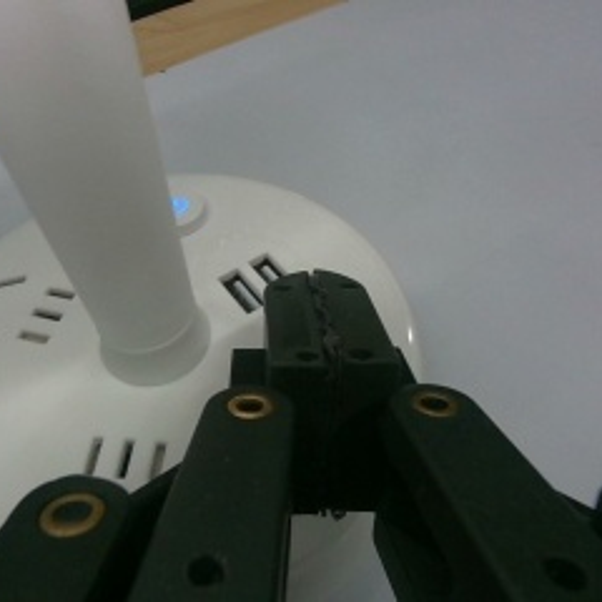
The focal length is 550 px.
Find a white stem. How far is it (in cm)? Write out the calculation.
Location: (91, 189)
Endpoints: (17, 186), (148, 113)
Span in the image = sqrt((148 - 17)**2 + (186 - 113)**2) = 150 px
Actual span ~ 2.1 cm
Distance from the camera = focal length * actual span / span in the image = 550 * 2.1 / 150 = 7.7 cm
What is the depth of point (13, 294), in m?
0.13
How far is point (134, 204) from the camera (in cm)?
8.2
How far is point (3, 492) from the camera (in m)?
0.10
